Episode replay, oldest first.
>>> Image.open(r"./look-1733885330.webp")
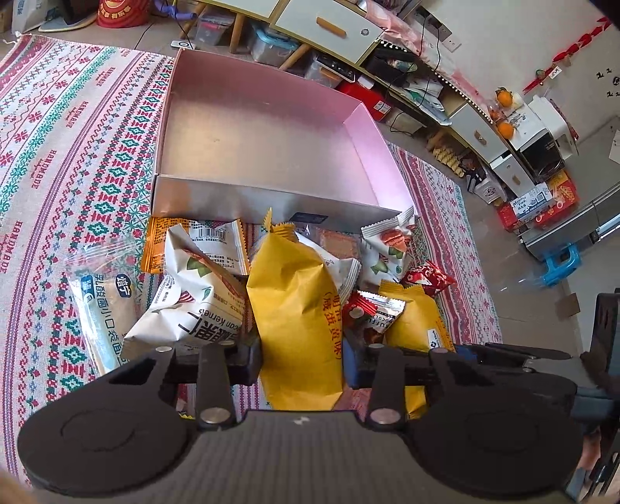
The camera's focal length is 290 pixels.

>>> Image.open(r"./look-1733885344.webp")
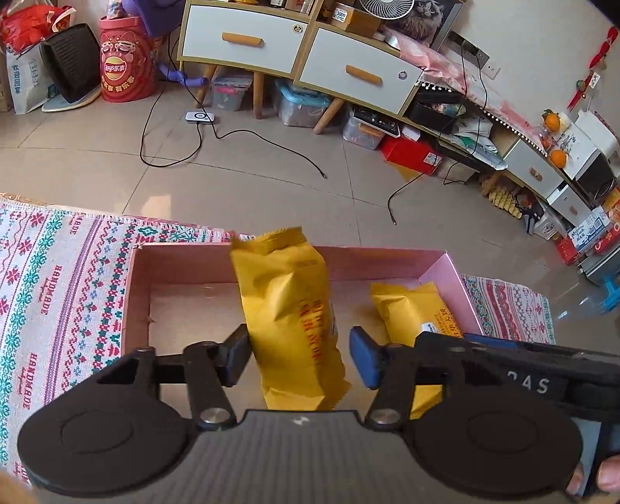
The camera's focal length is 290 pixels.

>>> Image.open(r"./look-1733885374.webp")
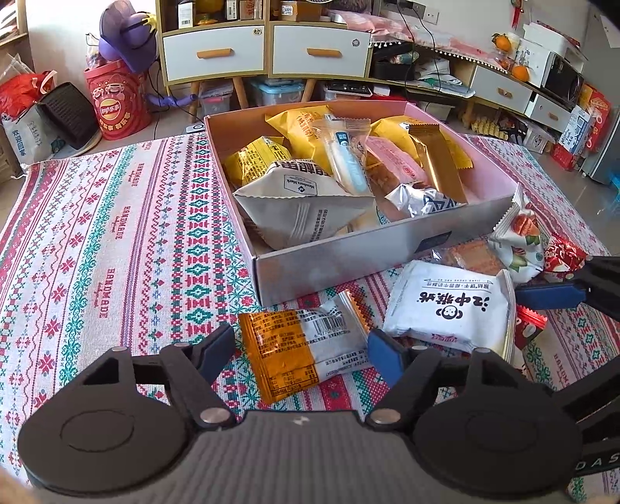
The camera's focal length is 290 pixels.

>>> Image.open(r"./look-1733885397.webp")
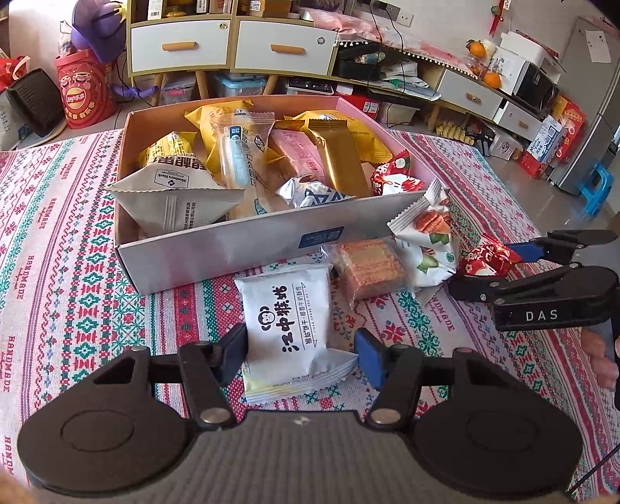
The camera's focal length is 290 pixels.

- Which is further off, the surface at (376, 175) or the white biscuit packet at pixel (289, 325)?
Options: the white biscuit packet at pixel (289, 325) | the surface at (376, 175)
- the surface at (376, 175)
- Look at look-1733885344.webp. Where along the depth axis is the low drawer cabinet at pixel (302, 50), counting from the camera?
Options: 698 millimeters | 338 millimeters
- 698 millimeters
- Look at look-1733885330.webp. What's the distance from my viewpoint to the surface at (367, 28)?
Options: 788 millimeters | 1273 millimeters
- 788 millimeters
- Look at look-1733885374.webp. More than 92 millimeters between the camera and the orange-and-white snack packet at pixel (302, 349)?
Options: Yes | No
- Yes
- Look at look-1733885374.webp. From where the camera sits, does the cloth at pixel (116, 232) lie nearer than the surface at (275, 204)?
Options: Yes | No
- No
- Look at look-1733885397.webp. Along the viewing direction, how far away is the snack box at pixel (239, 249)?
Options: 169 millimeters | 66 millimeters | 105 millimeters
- 169 millimeters
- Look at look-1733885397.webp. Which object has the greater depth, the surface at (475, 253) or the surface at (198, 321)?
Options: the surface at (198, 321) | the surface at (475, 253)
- the surface at (475, 253)
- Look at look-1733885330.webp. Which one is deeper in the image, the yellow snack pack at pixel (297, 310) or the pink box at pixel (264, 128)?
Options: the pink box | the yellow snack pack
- the pink box
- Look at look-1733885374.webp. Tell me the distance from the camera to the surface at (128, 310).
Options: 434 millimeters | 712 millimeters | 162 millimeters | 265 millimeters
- 162 millimeters
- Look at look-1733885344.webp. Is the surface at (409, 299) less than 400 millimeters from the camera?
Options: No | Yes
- Yes
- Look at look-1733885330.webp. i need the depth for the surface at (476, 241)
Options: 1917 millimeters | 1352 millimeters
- 1352 millimeters
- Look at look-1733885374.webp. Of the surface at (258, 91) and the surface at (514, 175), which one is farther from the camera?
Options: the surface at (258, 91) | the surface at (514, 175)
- the surface at (258, 91)
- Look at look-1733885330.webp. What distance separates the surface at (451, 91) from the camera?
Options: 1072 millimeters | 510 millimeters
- 1072 millimeters
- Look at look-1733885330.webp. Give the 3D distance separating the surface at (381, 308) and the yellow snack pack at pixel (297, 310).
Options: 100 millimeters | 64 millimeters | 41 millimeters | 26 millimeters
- 100 millimeters
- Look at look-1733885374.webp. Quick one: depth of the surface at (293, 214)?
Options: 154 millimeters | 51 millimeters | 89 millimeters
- 154 millimeters
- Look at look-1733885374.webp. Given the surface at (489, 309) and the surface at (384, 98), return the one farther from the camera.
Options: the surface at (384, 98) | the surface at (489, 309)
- the surface at (384, 98)
